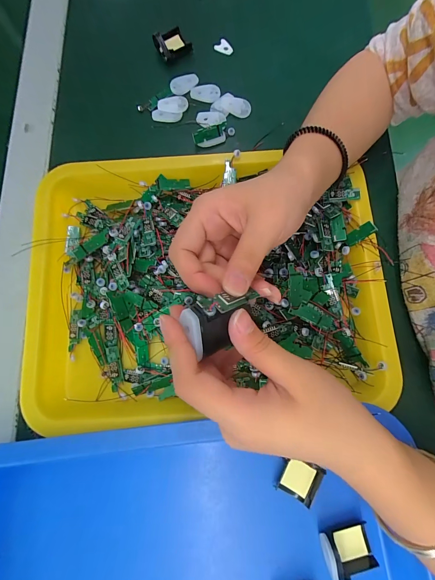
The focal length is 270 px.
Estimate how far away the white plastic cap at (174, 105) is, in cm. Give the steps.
Edge pixels: (157, 103), (188, 105)
True size ≈ 3.7 cm
Size in the image = √((188 - 157)² + (105 - 103)²) = 31 px
Depth = focal length × true size / size in the image = 270 × 3.7 / 31 = 32.2 cm
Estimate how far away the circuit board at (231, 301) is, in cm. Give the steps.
Edge pixels: (200, 307), (259, 295)
True size ≈ 3.5 cm
Size in the image = √((259 - 200)² + (307 - 295)²) = 60 px
Depth = focal length × true size / size in the image = 270 × 3.5 / 60 = 15.8 cm
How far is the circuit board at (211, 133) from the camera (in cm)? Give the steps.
Edge pixels: (193, 139), (225, 132)
True size ≈ 3.8 cm
Size in the image = √((225 - 193)² + (139 - 132)²) = 33 px
Depth = focal length × true size / size in the image = 270 × 3.8 / 33 = 31.1 cm
